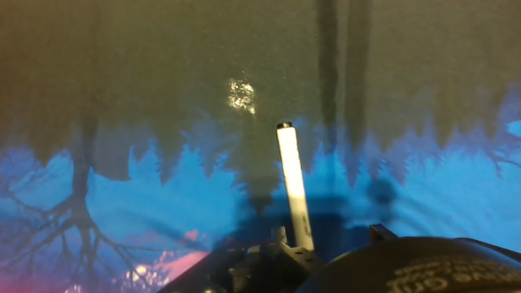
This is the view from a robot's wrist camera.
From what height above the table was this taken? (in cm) 33
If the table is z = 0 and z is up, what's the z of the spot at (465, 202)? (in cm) 0
